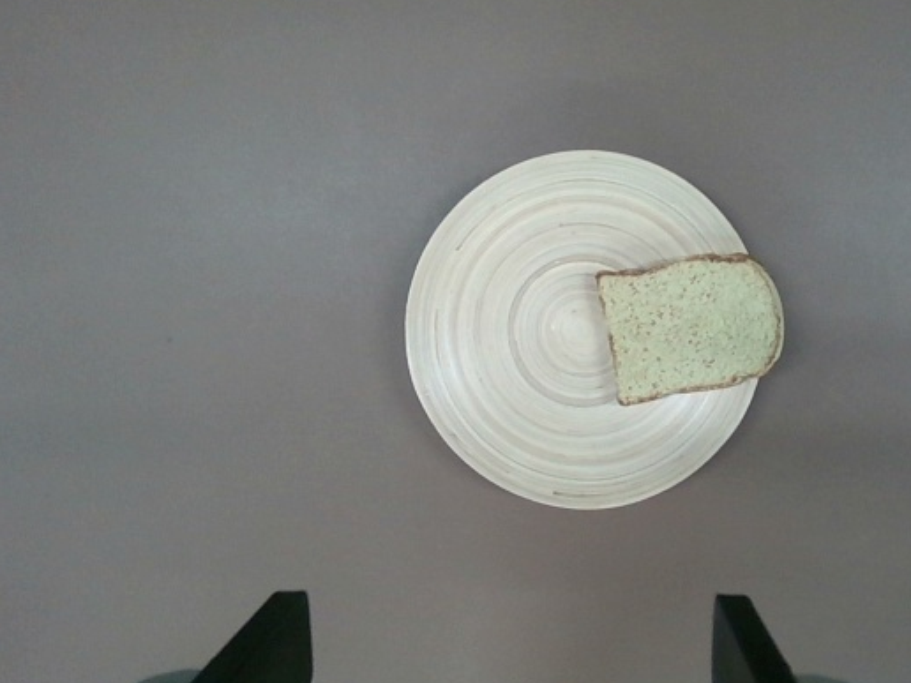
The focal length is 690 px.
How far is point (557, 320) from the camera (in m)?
0.608
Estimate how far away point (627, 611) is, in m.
0.659
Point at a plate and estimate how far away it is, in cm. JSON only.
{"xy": [504, 323], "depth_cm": 60.7}
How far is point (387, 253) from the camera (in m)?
0.614
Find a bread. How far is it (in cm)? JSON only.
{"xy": [696, 323], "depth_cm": 56.4}
